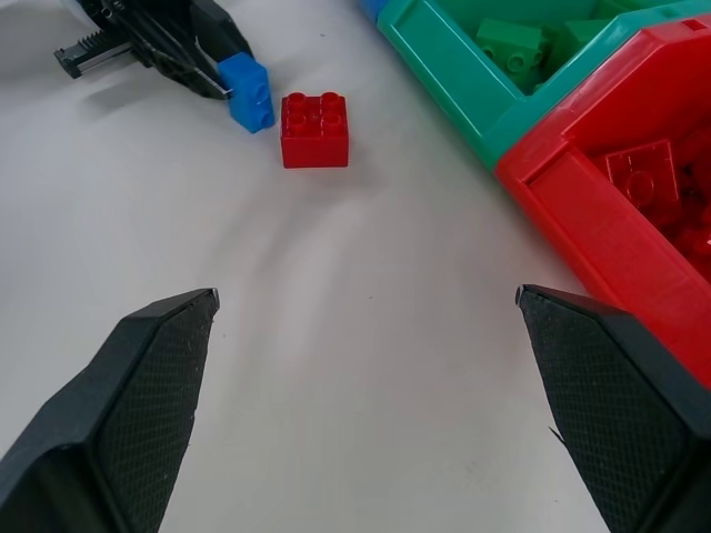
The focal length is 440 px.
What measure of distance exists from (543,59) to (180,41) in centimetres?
19.1

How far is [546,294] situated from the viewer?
92 millimetres

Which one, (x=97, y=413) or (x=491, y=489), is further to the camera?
(x=491, y=489)

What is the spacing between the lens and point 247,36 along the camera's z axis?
0.268 metres

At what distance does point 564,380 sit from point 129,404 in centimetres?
7.5

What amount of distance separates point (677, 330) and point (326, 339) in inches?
4.66

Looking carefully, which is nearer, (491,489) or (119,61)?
(491,489)

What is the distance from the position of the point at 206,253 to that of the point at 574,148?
0.153 metres

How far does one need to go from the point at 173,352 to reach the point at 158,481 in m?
0.021

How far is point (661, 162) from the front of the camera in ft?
0.568

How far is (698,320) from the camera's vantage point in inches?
5.28

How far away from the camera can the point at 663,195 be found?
174 millimetres

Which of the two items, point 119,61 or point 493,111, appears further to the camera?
point 119,61

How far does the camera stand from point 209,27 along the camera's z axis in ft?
0.723

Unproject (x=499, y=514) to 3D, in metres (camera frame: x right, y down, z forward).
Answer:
(0.048, 0.080, 0.139)

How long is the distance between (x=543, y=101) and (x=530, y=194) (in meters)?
0.037

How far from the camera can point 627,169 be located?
172mm

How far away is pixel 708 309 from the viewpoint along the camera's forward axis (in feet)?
0.434

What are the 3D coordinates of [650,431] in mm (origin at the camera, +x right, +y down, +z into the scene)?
(42, 23, 61)

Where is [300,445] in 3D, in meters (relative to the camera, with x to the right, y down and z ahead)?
(-0.017, 0.061, 0.149)

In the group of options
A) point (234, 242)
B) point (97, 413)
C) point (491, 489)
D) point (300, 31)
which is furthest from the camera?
point (300, 31)

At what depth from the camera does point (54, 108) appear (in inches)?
9.02

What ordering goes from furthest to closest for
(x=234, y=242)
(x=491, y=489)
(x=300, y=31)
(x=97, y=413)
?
1. (x=300, y=31)
2. (x=234, y=242)
3. (x=491, y=489)
4. (x=97, y=413)
